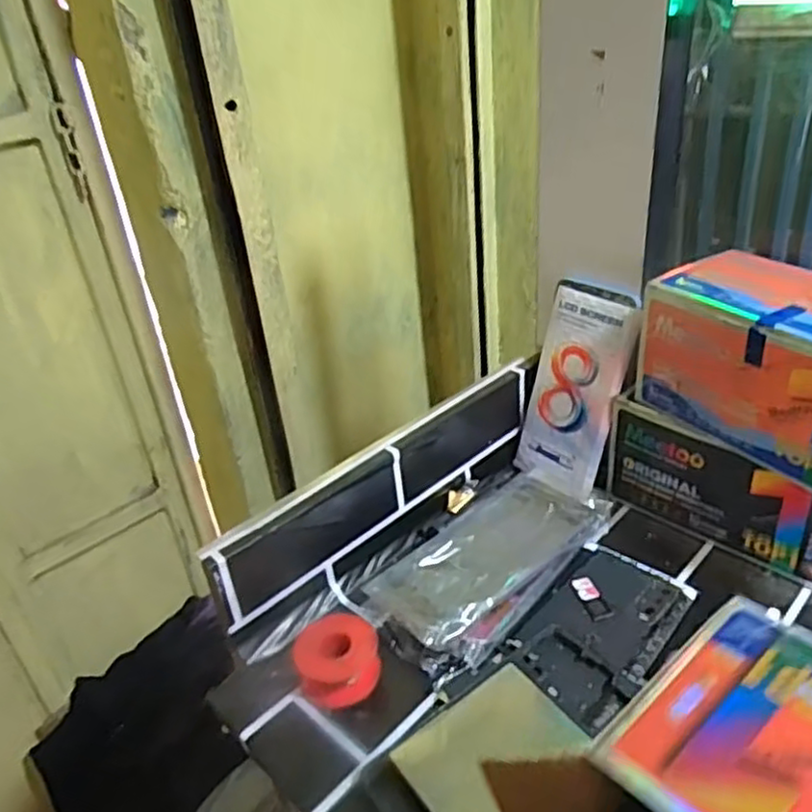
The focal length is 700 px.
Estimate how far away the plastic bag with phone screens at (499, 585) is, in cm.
52.0
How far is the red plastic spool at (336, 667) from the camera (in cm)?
46.0
